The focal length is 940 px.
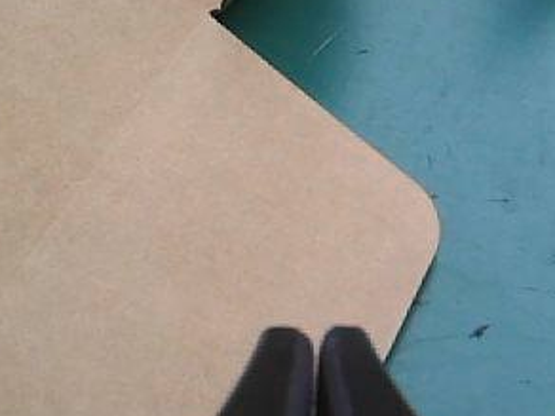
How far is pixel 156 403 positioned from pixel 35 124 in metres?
0.098

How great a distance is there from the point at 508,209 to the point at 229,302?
0.276ft

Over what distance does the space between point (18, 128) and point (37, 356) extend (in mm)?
75

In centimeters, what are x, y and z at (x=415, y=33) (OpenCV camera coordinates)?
(4.5, -5.7, 30.3)

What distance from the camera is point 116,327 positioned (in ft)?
0.836

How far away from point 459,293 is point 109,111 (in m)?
0.120

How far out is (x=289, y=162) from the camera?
0.917 ft

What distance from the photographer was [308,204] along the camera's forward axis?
27.2 centimetres

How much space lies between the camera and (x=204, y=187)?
27.6cm

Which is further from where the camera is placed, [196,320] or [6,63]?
[6,63]

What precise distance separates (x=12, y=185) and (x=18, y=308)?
4.0cm

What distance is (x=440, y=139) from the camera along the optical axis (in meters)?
0.281

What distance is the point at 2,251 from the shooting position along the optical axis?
268mm

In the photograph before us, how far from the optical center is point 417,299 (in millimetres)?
256

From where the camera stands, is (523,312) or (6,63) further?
(6,63)

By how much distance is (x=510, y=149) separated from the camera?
10.97 inches

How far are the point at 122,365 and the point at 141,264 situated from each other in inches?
1.15

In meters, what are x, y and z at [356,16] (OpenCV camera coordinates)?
(0.026, -0.064, 0.308)

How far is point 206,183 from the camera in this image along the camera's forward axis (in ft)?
0.908

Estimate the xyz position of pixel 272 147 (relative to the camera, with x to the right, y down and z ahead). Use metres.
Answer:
(-0.001, -0.018, 0.282)

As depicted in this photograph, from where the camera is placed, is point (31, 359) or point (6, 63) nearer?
point (31, 359)
